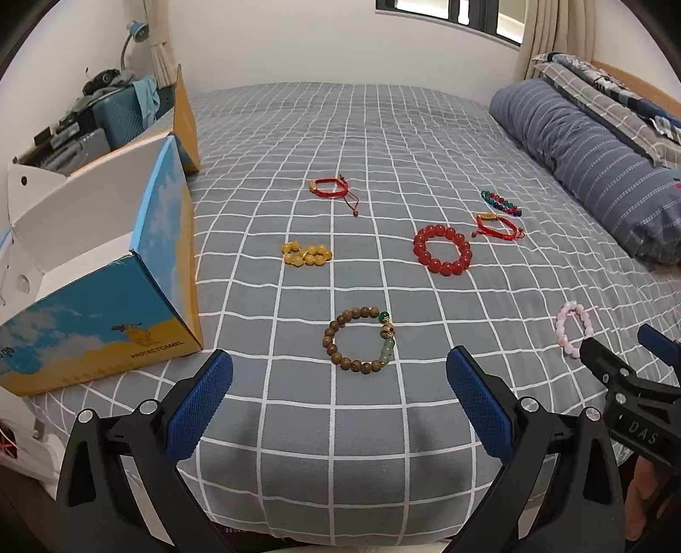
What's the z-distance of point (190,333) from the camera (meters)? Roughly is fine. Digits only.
0.17
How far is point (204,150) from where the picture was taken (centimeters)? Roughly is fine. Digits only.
52
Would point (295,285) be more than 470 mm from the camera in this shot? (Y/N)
N
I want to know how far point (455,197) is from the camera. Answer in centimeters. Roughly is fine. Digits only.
37
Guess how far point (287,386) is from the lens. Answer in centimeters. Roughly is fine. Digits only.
17
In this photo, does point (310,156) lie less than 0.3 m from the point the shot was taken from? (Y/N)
N
